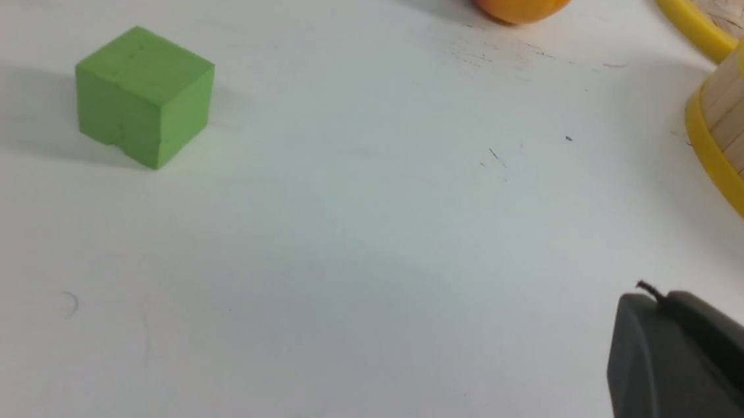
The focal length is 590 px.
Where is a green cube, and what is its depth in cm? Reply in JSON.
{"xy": [145, 95], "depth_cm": 20.9}
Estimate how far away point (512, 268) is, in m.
0.261
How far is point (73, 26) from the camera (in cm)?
26.2
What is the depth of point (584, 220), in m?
0.301
